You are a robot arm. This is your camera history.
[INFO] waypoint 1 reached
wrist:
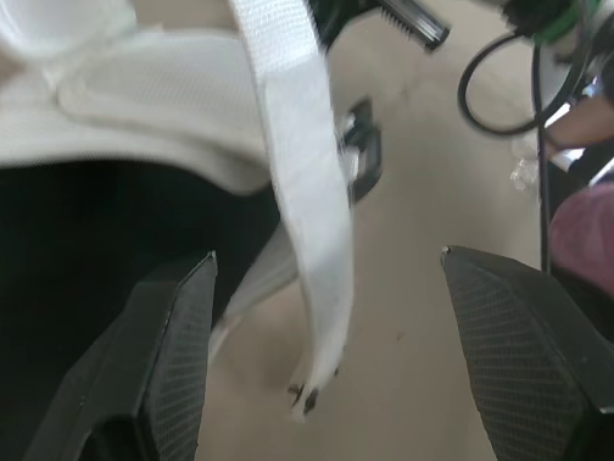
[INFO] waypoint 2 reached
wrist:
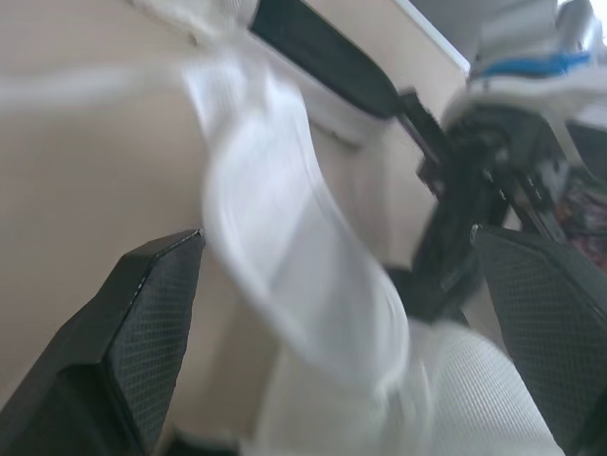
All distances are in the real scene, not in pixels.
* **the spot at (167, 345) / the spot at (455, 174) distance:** 6.4 inches
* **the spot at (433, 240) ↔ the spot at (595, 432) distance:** 4.7 inches
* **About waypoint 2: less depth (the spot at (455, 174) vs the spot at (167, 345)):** the spot at (167, 345)
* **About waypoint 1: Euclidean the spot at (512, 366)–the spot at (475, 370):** 0.7 inches
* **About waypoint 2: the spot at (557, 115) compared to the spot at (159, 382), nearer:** the spot at (159, 382)
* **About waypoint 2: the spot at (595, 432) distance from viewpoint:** 2.4 inches
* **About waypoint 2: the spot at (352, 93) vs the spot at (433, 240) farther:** the spot at (352, 93)
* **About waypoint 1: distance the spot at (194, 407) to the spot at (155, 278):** 0.9 inches
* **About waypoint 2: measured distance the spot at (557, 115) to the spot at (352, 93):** 4.3 inches
